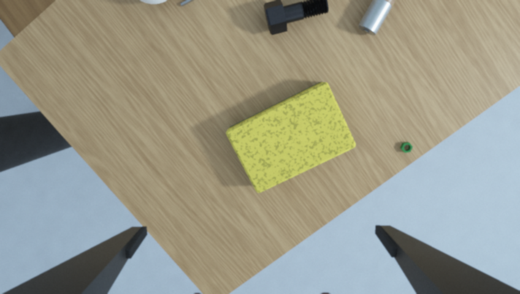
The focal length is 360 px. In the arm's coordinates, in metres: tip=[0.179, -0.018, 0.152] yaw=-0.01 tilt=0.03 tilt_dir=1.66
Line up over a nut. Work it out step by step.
Nut: pixel (408, 149)
Spot straight below the gripper: (261, 152)
Offset right in the picture ≈ 0.148 m
Offset up in the picture ≈ -0.003 m
Picture right, in the arm's axes = (cos(yaw), sin(yaw)) = (cos(-0.01), sin(-0.01)) = (1.000, -0.010)
Picture up, in the arm's axes = (-sin(yaw), cos(yaw)) = (0.010, 1.000)
Move = offset right × picture right + offset up × picture up = 0.148 × (1.000, -0.010) + (-0.003) × (0.010, 1.000) = (0.148, -0.004) m
New position = tip + move = (0.179, -0.018) + (0.148, -0.004) = (0.327, -0.022) m
Length of the move = √(0.148² + (-0.004)²) = 0.148 m
Lined up already (within 0.02 m)? 0.148 ≥ 0.02, so no
